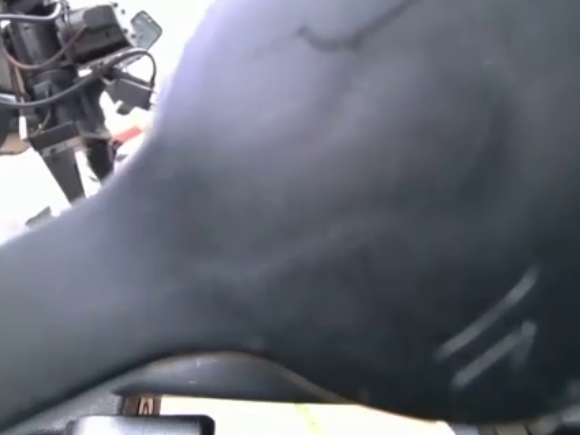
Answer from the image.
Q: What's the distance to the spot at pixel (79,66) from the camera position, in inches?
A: roughly 17.5 inches
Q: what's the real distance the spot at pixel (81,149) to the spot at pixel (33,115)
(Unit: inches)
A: roughly 2.5 inches
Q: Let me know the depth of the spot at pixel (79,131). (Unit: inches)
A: roughly 16.9 inches
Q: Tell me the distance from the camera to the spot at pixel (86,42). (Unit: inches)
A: roughly 16.9 inches
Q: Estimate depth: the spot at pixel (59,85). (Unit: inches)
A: roughly 17.1 inches
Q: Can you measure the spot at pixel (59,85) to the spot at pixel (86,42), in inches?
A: roughly 2.0 inches
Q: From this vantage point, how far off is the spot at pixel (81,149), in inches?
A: roughly 17.0 inches
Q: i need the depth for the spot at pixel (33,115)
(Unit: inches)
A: roughly 17.2 inches
